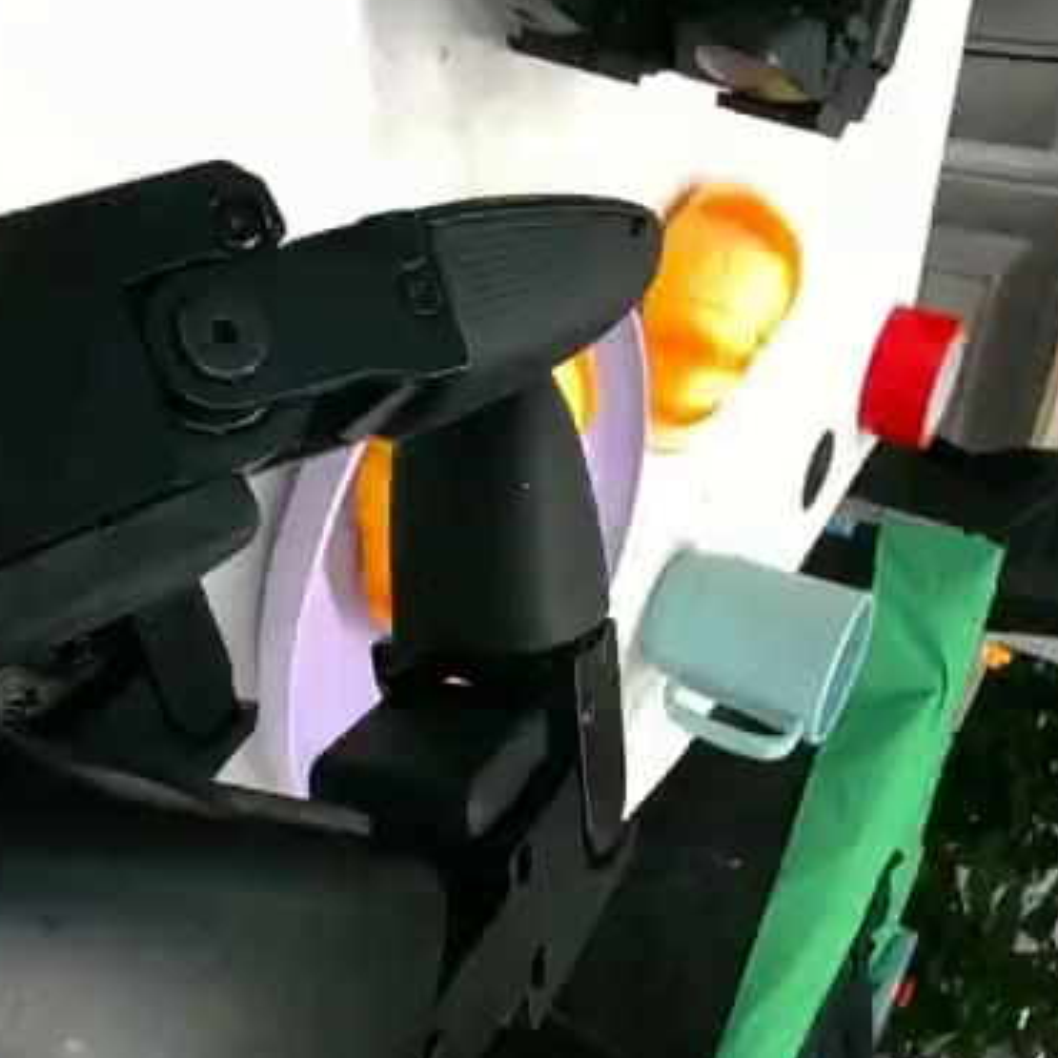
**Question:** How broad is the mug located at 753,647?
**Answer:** 11.6 cm.

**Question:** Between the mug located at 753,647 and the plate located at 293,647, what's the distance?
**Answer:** 32.3 cm.

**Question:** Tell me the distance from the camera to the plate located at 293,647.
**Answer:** 26.8 cm.

